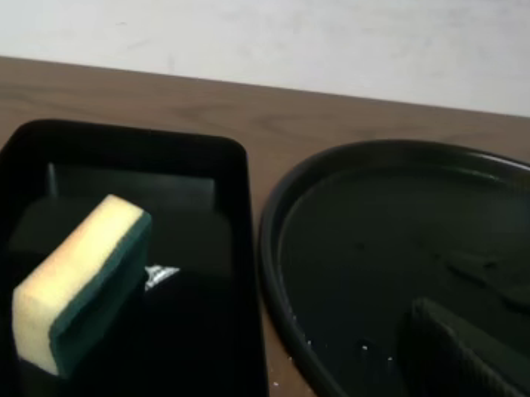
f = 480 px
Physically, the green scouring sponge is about 102 millimeters in length.
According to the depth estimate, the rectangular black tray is 421 millimeters from the camera.
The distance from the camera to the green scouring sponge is 238 millimeters.
